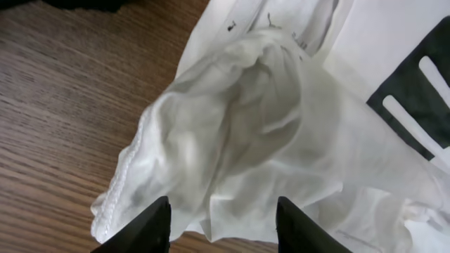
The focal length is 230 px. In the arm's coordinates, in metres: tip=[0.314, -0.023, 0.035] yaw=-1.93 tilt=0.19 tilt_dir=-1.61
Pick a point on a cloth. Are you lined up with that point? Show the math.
Cloth: at (256, 133)
Where the gripper would land: (211, 160)
Gap right in the image ≈ 0.026 m
Gap up in the image ≈ 0.014 m
Image right, in the arm's axes = (cos(yaw), sin(yaw)) = (cos(-1.93), sin(-1.93)) = (-0.352, -0.936)
Image up, in the arm's axes = (-sin(yaw), cos(yaw)) = (0.936, -0.352)
Move = gap right × image right + gap up × image up = 0.026 × (-0.352, -0.936) + 0.014 × (0.936, -0.352) = (0.004, -0.029) m
New position = tip + move = (0.314, -0.023) + (0.004, -0.029) = (0.318, -0.052) m
Distance to move = √(0.004² + (-0.029)²) = 0.029 m
Lined up (within 0.02 m)? 0.029 ≥ 0.02, so no
